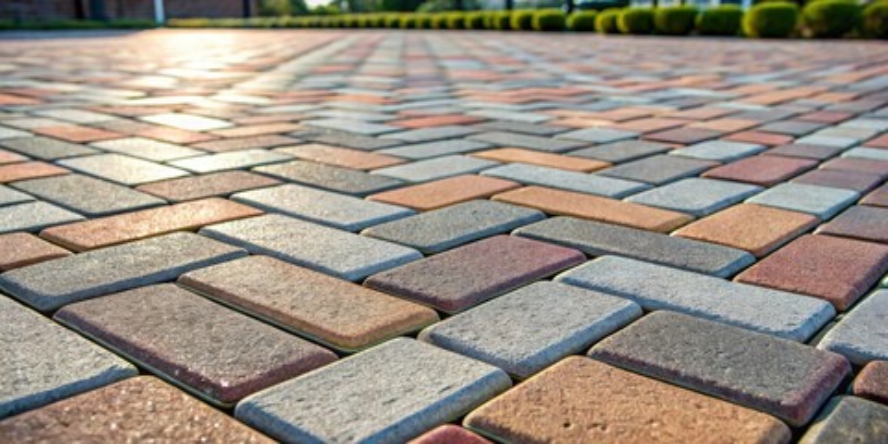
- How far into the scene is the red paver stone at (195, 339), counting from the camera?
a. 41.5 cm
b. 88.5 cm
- b.
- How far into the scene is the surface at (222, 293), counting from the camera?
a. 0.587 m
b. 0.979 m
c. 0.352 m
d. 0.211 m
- b.
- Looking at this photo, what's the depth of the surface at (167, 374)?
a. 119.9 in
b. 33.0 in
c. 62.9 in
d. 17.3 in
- b.
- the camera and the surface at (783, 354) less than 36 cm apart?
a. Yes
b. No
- b.
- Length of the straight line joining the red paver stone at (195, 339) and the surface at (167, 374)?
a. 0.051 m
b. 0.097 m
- a.
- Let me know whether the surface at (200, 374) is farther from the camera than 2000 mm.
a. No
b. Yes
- a.
